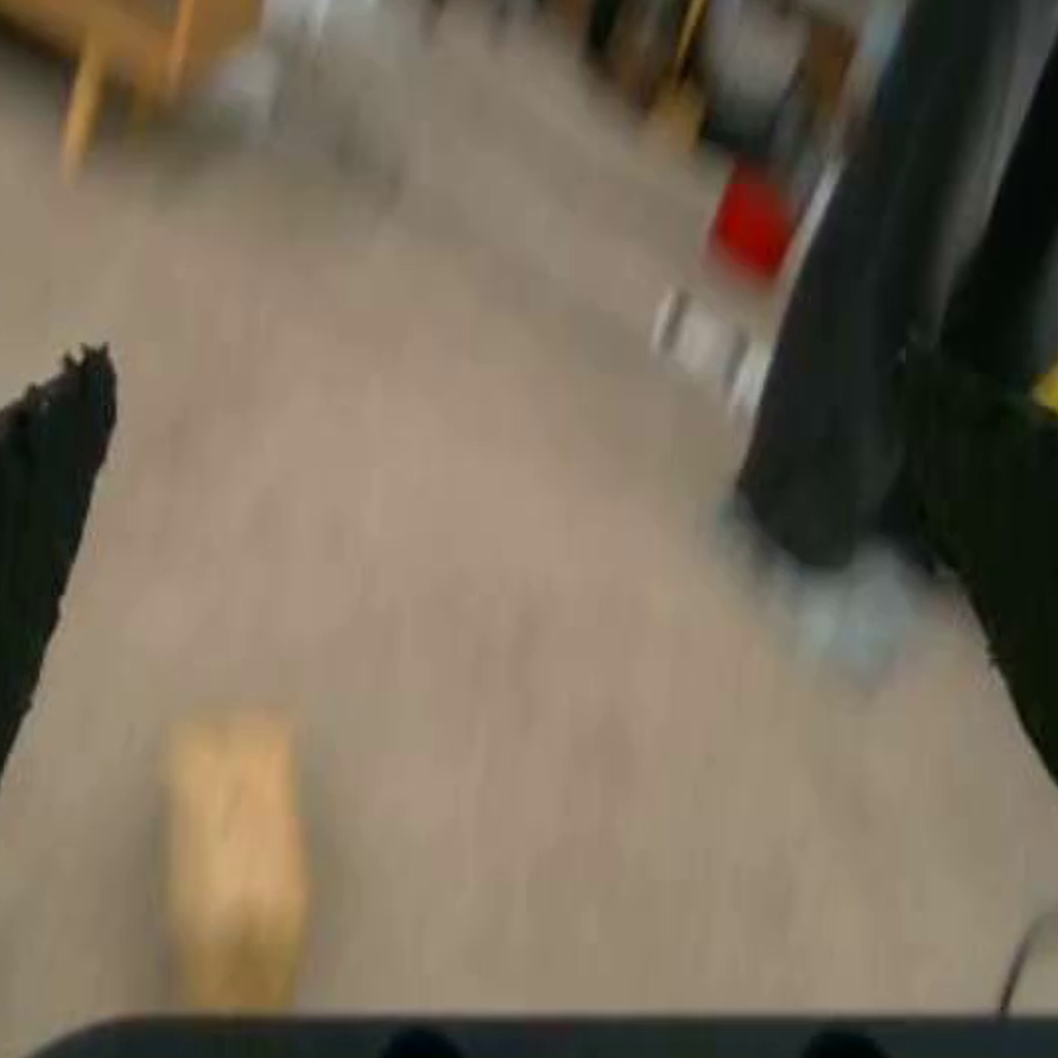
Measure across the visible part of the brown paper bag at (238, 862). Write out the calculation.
Actual size ≈ 9.2 cm
Opposite edges: (165, 862), (307, 862)
Size in the image = 307 - 165 = 142 px
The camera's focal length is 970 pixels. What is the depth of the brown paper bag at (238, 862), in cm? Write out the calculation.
Distance = focal length × actual size / size in the image = 970 × 9.2 / 142 = 62.8 cm
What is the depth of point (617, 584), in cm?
120.4
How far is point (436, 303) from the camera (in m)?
1.59
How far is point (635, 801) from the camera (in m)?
0.93
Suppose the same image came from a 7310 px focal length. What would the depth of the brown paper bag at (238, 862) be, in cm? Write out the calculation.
Distance = focal length × actual size / size in the image = 7310 × 9.2 / 142 = 473.6 cm
